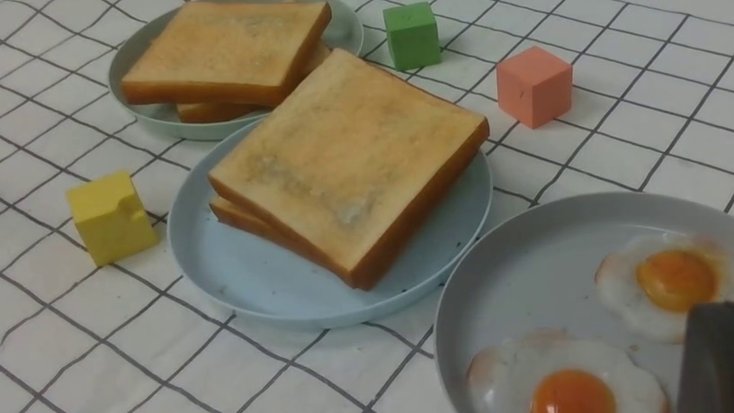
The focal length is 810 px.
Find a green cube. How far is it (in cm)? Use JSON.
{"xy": [411, 23], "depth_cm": 58.7}
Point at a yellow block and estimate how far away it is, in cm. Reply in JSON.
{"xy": [111, 219], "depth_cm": 46.1}
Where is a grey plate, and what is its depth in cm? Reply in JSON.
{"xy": [519, 287], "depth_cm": 42.7}
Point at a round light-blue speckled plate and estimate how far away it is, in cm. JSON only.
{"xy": [255, 278], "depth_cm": 45.3}
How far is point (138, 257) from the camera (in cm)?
47.7
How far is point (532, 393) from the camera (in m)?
0.370
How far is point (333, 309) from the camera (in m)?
0.431
